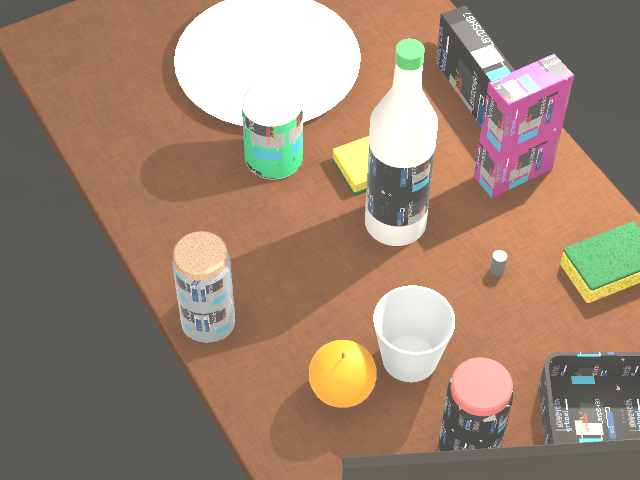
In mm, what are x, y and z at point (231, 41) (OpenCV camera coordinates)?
(-121, -271, 1805)

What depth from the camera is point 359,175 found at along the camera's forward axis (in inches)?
64.65

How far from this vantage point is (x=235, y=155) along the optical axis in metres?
1.69

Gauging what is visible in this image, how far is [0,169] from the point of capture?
256.4 centimetres

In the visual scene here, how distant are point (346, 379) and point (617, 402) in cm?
31.0

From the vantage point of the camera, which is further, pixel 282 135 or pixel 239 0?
pixel 239 0

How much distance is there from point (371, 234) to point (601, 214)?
0.29m

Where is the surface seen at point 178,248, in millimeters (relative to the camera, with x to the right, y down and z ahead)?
(-153, 9, 1428)

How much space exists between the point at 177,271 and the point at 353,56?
0.49 meters

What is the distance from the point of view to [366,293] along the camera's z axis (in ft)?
5.15

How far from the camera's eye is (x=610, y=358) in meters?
1.47

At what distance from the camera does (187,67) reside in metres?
1.76

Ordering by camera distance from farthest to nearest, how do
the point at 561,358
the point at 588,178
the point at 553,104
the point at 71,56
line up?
1. the point at 71,56
2. the point at 588,178
3. the point at 553,104
4. the point at 561,358

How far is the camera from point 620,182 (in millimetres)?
2552

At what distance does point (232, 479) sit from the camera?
2.18 m

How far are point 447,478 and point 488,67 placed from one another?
84.5 cm

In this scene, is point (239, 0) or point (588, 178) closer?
point (588, 178)

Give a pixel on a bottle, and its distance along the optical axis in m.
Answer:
(401, 153), 1.468 m
